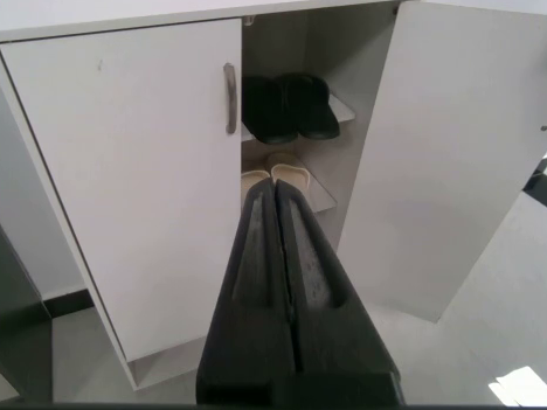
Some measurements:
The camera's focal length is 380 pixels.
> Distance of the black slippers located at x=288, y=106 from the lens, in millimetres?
599
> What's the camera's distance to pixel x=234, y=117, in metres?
0.479
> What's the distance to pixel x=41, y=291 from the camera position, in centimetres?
83.4
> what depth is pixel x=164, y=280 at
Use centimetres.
61.8
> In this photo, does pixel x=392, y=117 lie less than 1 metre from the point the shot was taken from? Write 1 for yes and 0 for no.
1
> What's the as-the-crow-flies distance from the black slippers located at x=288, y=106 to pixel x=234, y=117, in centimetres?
14.6
